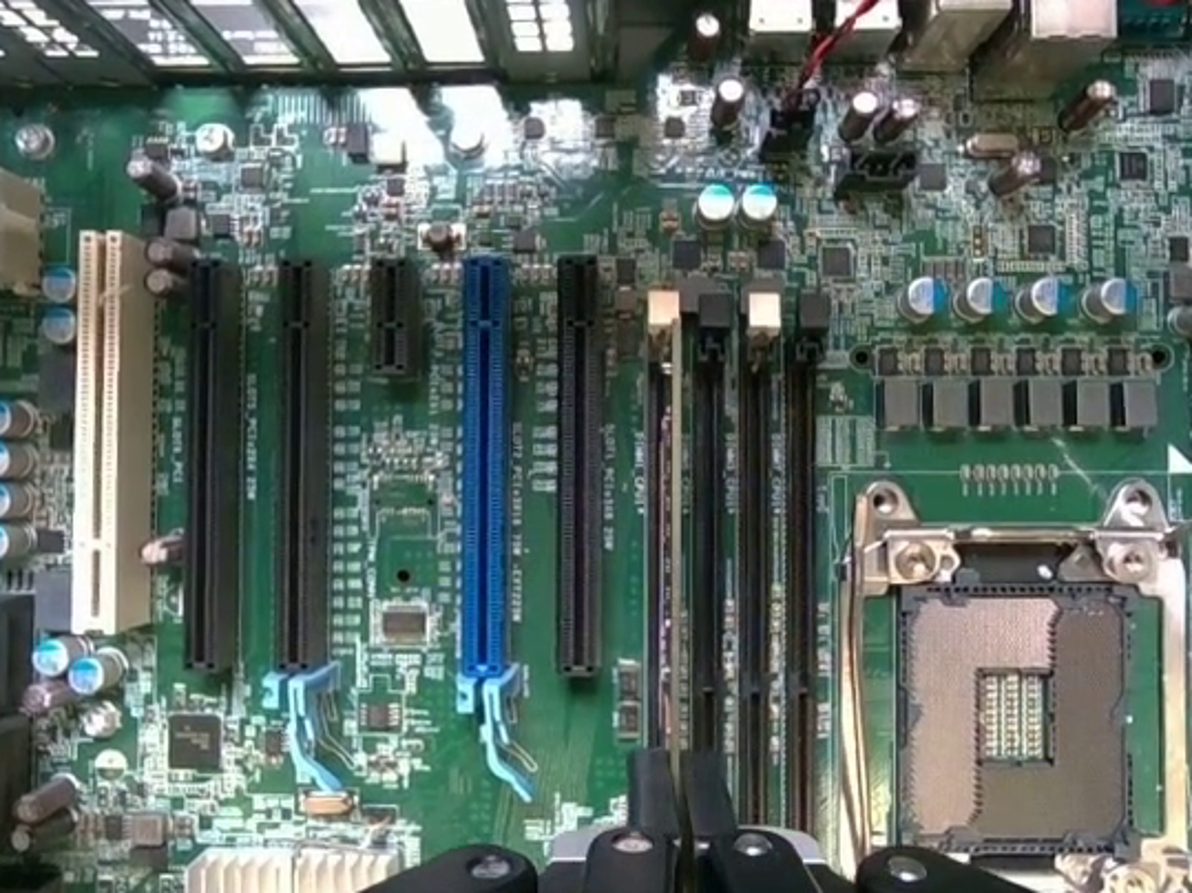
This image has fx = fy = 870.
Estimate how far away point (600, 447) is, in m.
0.19
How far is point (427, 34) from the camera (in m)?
0.18
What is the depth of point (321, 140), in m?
0.20
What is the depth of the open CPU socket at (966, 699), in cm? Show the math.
Actual size ~ 7.6 cm
Edge pixels: (843, 699), (1186, 699)
Apparent size = 1186 - 843 = 343 px
Depth = focal length * actual size / apparent size = 870 * 7.6 / 343 = 19.3 cm
